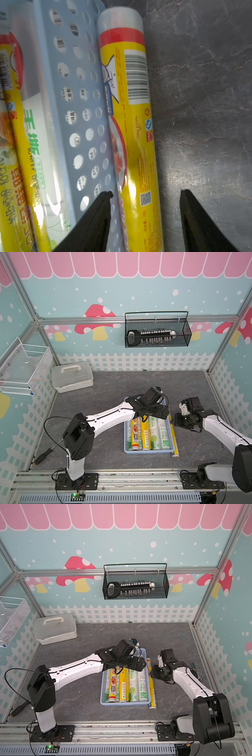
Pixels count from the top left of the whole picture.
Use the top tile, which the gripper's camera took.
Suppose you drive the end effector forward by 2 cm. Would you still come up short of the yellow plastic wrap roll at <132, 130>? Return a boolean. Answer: true
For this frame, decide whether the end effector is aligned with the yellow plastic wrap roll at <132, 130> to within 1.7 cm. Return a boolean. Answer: false
